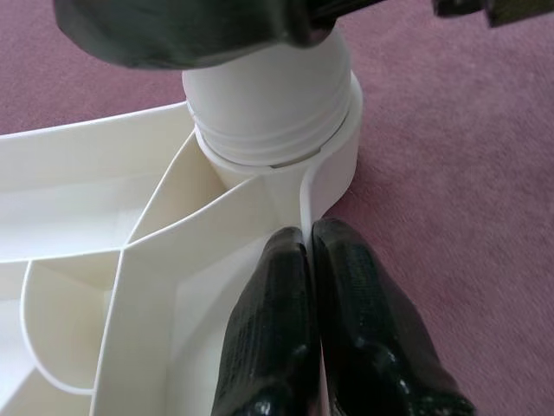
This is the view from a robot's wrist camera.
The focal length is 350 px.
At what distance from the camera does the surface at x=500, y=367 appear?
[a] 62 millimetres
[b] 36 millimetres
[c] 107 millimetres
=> c
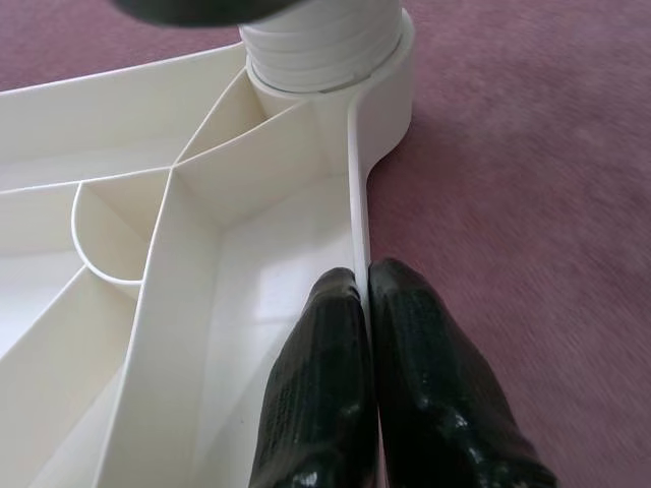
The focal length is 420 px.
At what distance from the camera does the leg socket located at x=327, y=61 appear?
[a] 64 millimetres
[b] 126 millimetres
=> b
